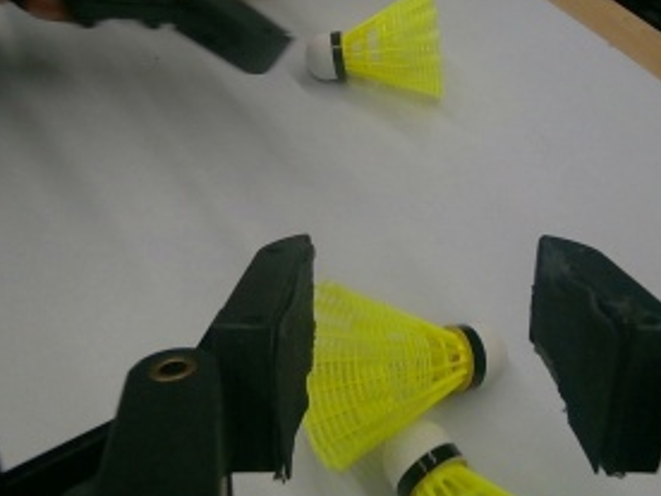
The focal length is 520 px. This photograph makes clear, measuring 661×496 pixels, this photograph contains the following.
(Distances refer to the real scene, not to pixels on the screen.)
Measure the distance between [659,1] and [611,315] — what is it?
193.9 centimetres

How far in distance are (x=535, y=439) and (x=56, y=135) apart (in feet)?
0.889

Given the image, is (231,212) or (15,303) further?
(231,212)

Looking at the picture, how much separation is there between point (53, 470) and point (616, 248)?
0.271 m

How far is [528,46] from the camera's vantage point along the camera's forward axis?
0.359 metres

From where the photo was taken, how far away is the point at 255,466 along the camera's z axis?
7.6 cm

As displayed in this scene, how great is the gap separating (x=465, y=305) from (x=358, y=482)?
91mm

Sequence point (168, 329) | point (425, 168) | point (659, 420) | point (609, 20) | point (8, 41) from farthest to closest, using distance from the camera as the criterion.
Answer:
point (609, 20) > point (8, 41) > point (425, 168) > point (168, 329) > point (659, 420)

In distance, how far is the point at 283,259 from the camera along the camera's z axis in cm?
9.1

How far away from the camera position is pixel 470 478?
0.554 feet

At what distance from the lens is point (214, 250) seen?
246 mm

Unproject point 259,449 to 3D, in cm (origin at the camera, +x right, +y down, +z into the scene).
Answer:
(-1.0, 2.8, 7.5)

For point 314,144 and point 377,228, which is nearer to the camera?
point 377,228

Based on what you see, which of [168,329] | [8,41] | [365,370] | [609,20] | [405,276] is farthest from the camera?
[609,20]

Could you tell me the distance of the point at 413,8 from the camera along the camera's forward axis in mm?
292

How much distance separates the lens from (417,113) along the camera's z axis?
309 millimetres

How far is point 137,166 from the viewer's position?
271mm

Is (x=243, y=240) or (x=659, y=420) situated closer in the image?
(x=659, y=420)

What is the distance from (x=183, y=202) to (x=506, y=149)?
0.597ft

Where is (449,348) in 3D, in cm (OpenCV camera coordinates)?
(4.6, 3.8, 19.6)

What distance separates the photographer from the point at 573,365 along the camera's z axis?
0.265 feet

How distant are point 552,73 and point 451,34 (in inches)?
2.95

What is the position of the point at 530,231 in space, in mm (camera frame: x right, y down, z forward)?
(105, -9, 264)
